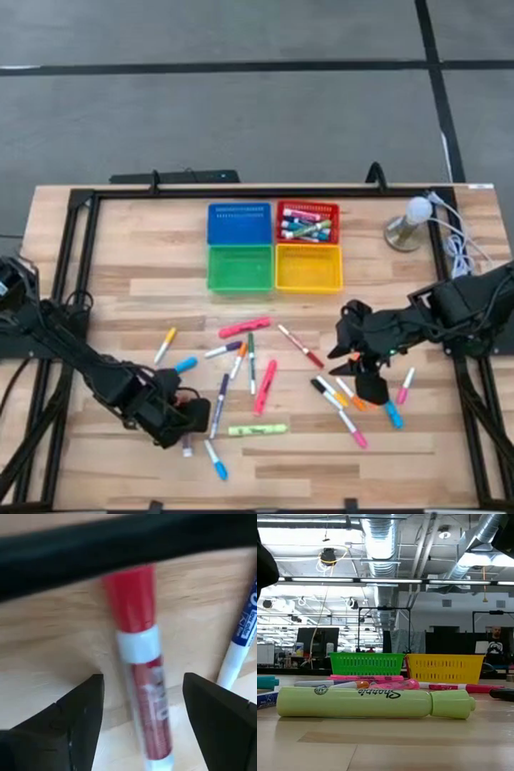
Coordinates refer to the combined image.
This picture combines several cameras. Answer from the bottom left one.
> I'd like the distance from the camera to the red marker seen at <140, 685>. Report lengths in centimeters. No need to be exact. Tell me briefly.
Looks like 9 cm.
